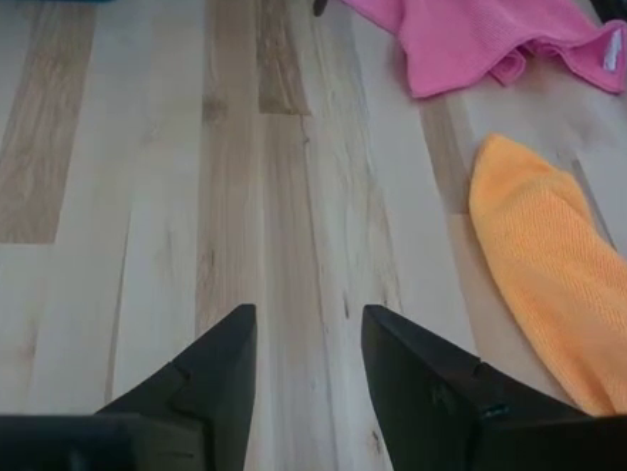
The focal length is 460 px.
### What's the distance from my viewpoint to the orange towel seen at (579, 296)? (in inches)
Roughly 11.5in.

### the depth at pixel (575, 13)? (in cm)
Roughly 46.1cm.

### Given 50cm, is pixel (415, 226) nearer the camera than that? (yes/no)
Yes.

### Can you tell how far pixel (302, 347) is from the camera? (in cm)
Roughly 27.5cm.

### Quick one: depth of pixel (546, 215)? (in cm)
Roughly 31.2cm.

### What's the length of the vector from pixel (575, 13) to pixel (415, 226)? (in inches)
Roughly 11.6in.

